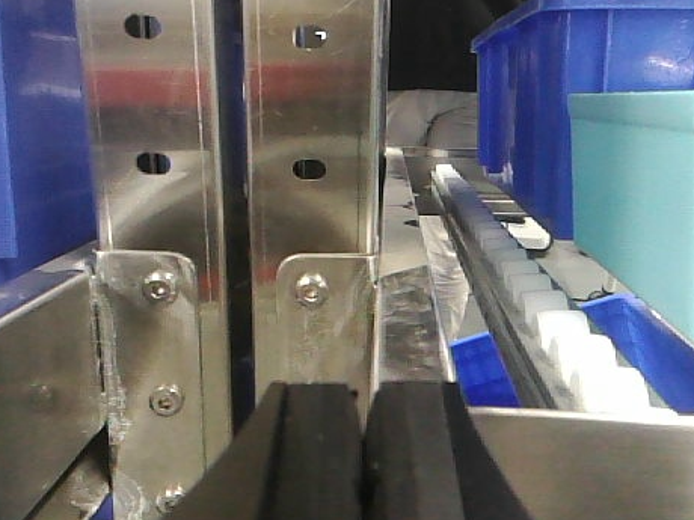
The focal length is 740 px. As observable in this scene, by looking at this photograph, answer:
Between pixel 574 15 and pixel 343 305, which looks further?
pixel 574 15

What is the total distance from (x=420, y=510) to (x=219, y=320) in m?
0.220

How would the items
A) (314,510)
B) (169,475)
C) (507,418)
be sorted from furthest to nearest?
(169,475)
(507,418)
(314,510)

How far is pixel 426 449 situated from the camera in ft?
0.316

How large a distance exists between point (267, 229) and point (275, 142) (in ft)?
0.112

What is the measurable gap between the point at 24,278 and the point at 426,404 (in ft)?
0.729

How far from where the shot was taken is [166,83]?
0.849ft

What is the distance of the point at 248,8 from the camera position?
25.4cm

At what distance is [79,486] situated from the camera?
30.7 cm

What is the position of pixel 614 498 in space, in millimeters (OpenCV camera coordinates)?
(73, 65, 207)

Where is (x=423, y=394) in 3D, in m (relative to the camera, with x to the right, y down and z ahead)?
(0.011, 0.019, 0.109)

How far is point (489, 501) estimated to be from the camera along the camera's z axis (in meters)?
0.088

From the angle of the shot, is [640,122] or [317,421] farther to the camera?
[640,122]

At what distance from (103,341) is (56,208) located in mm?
89

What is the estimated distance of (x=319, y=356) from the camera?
30.8 cm

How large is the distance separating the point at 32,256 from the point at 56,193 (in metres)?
0.037

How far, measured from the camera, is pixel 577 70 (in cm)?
50.0

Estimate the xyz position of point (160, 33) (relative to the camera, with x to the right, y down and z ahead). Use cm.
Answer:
(-6.4, -7.8, 25.4)

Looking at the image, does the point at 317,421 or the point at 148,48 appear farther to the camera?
the point at 148,48

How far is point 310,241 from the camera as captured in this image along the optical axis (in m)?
0.287

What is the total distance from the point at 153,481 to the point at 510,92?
470mm

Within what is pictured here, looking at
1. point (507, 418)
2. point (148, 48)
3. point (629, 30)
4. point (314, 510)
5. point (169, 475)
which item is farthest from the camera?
point (629, 30)

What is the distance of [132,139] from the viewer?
274 mm
